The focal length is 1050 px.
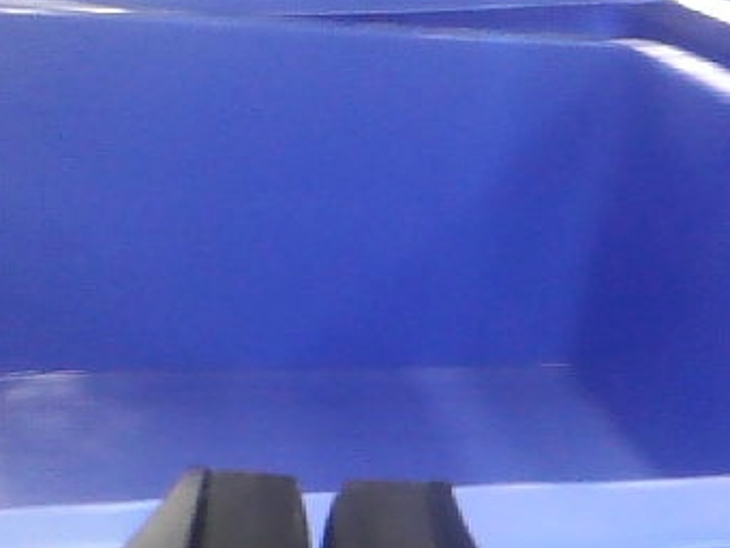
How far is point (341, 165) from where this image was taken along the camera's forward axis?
0.474 m

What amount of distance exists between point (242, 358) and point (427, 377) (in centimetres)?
8.9

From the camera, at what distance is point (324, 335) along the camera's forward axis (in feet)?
1.646

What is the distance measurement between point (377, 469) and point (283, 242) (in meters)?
0.116

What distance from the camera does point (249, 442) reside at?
0.443 m

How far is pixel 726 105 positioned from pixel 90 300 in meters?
0.280

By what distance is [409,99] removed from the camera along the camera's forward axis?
47.0 centimetres

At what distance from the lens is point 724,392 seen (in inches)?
16.57

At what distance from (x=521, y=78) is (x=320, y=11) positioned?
9.5cm

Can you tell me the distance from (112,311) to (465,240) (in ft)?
0.551

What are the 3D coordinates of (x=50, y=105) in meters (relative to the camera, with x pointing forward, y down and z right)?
(0.435, -0.070, -0.131)

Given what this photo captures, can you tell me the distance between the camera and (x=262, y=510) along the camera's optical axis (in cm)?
11.0

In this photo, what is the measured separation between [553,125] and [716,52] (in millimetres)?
74

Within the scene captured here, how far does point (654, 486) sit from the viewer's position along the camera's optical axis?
186 mm

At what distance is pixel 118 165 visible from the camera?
0.450 metres

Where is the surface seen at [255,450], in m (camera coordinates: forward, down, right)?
(0.437, 0.074, -0.045)

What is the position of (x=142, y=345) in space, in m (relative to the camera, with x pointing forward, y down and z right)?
(0.484, 0.033, -0.103)

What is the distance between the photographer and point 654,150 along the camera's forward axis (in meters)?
0.472

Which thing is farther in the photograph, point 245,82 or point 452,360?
point 452,360
